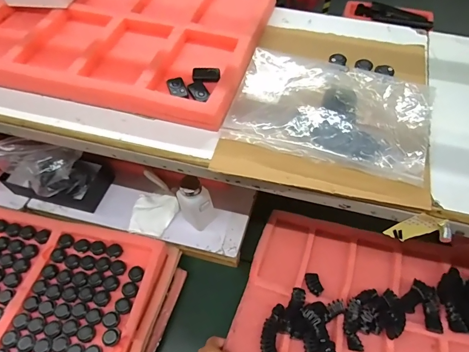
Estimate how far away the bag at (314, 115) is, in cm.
48.4
